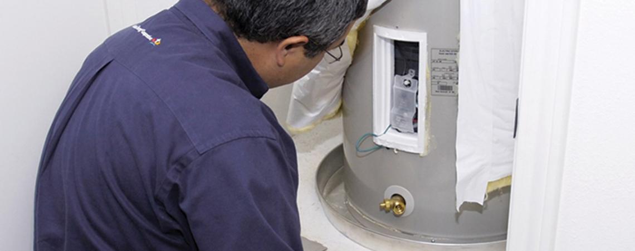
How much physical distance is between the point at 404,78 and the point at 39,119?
67cm

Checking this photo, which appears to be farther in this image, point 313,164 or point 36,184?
point 313,164

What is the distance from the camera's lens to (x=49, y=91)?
111cm

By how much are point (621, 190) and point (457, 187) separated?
41 cm

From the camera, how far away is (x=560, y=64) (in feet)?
3.14

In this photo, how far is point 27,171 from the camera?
1092mm

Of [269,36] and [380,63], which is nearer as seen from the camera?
[269,36]

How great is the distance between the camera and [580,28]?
916mm

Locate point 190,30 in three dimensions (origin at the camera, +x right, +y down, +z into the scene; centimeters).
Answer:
(-16, -12, 90)

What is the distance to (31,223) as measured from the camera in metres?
1.12

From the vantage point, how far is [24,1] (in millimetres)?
1026

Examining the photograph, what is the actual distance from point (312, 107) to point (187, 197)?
808 millimetres

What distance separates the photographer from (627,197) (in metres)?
0.98

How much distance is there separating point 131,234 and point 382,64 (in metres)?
0.65

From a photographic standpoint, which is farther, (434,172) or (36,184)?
(434,172)

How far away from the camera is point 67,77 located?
3.77ft

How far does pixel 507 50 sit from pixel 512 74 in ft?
0.15

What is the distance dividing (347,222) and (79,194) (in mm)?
732

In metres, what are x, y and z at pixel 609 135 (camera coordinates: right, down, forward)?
(0.39, 0.01, 0.96)

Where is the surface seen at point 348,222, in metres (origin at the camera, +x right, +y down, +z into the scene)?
(0.07, 0.21, 1.52)

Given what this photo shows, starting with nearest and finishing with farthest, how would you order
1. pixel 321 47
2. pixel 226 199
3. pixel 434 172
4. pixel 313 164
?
pixel 226 199 → pixel 321 47 → pixel 434 172 → pixel 313 164

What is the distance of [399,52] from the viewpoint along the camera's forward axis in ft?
4.51

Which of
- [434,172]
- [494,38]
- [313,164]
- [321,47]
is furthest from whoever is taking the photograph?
[313,164]
